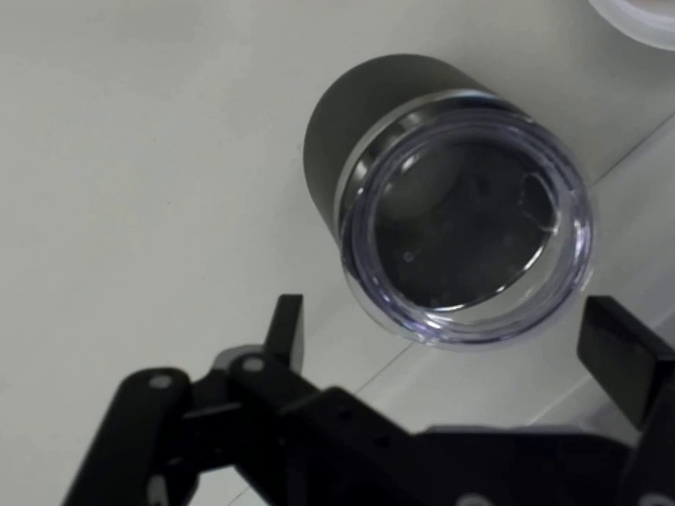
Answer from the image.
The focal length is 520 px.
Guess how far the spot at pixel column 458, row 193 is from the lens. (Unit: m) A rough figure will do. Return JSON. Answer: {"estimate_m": 0.18}
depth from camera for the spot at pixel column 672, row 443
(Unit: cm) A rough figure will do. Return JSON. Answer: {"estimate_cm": 8}
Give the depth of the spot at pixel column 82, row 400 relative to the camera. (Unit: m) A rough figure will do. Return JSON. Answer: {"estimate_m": 0.32}
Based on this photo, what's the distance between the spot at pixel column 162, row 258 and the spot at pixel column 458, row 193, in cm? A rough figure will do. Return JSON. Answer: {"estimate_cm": 18}
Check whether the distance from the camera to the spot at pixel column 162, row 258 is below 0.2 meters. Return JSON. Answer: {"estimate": false}
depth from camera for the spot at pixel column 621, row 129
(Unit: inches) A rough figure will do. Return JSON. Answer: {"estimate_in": 11}
